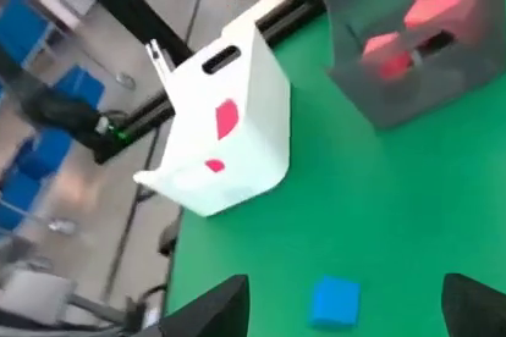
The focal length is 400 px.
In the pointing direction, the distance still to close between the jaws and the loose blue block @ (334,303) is 131 mm.
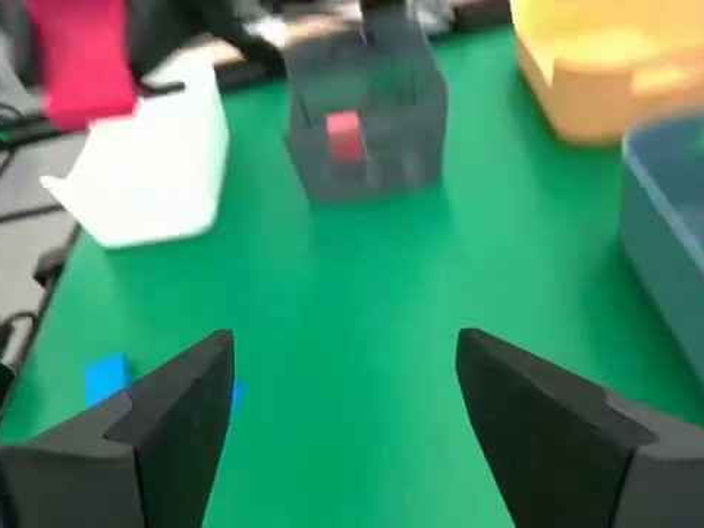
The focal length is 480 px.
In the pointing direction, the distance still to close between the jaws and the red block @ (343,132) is 272 mm.
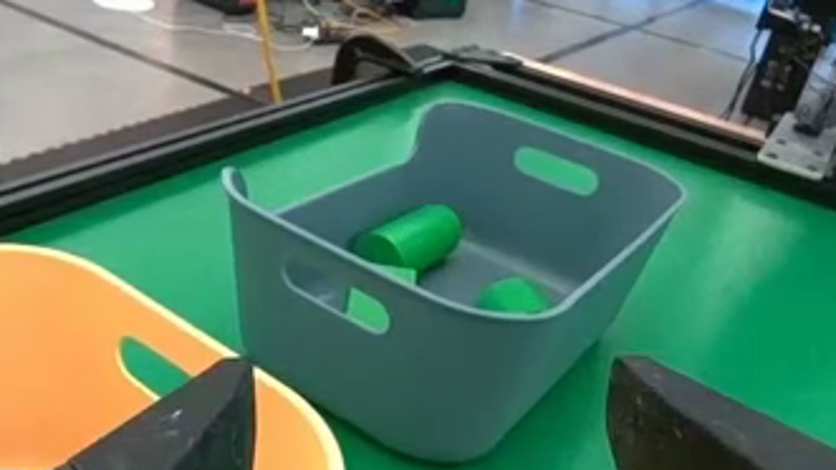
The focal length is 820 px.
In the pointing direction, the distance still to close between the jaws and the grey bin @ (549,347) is 173 mm.
